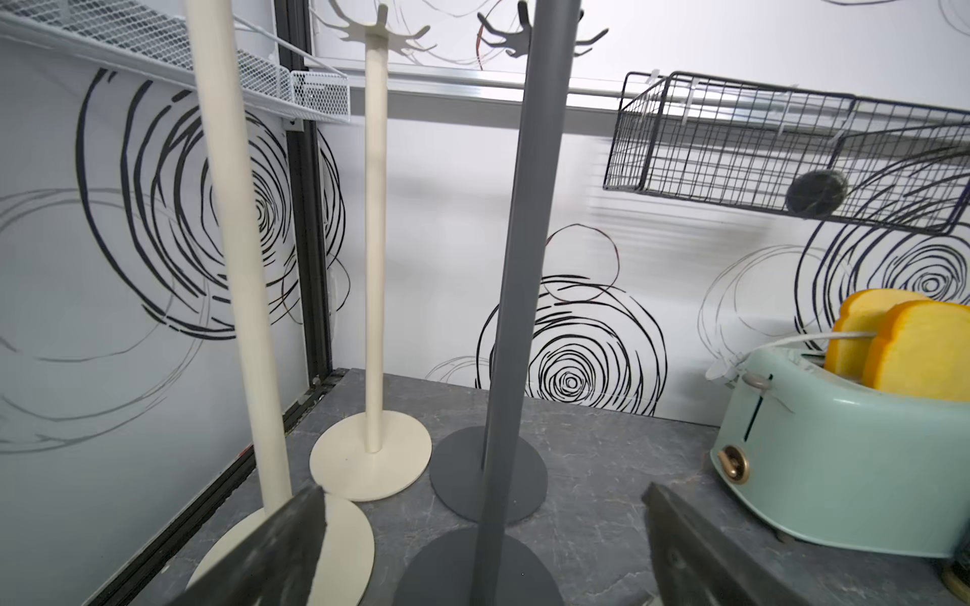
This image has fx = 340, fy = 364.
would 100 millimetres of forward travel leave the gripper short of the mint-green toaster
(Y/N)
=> Y
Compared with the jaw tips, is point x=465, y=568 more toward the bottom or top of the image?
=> bottom
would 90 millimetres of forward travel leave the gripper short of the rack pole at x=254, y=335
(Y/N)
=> Y
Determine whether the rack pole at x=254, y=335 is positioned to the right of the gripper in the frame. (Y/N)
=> N
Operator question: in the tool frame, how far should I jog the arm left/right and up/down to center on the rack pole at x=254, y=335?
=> left 143 millimetres, down 24 millimetres
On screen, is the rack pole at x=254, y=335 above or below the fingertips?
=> above
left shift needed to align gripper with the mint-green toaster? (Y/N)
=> N
